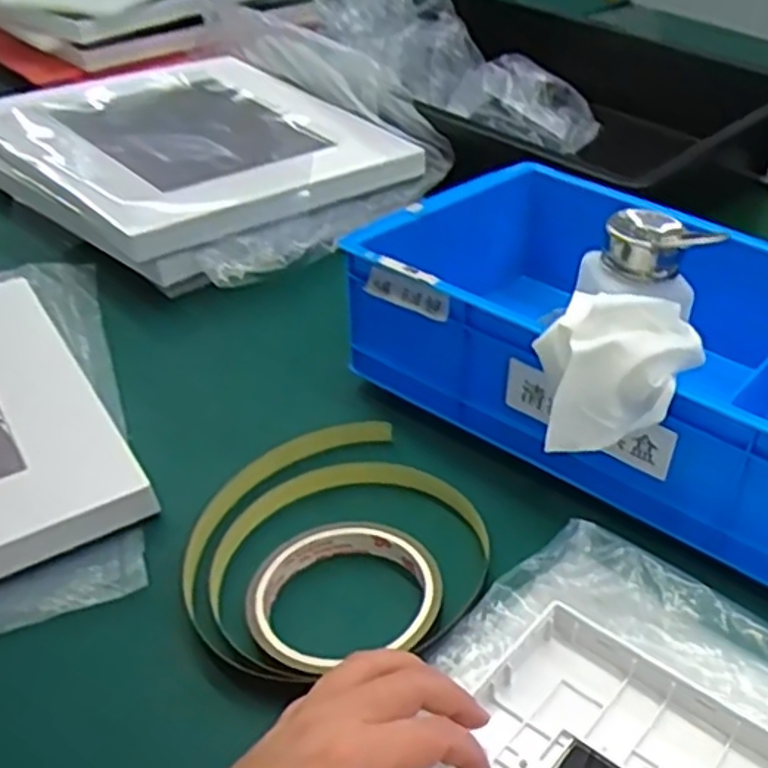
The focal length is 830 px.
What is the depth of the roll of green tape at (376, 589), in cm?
41.8
